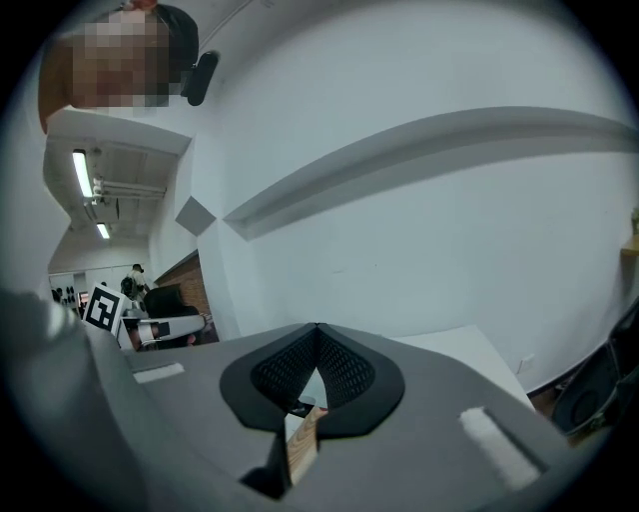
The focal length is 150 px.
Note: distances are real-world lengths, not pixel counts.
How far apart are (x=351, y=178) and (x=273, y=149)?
0.38 metres

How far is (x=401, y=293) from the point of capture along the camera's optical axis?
0.55 m

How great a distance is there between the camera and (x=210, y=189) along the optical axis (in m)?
0.75

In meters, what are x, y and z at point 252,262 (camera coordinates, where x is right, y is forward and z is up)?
(-0.446, 0.928, -0.067)

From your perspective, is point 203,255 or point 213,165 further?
point 203,255

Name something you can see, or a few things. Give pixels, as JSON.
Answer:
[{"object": "handle", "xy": [302, 441]}]

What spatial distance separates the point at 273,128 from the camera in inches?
22.65

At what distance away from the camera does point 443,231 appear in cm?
46.6

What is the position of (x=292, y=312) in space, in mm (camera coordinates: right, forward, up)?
(-163, 812, -341)

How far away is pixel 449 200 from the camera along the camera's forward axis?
0.44 m

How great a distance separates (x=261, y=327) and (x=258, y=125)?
118.1cm

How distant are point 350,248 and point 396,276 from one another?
220 mm

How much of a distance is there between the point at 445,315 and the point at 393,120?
72.9 cm

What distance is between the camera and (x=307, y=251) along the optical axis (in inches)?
28.88

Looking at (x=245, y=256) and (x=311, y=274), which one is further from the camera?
(x=245, y=256)

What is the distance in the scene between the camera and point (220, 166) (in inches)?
31.34

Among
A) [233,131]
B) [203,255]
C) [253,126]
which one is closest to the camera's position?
[253,126]

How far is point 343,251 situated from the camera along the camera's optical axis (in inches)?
25.57
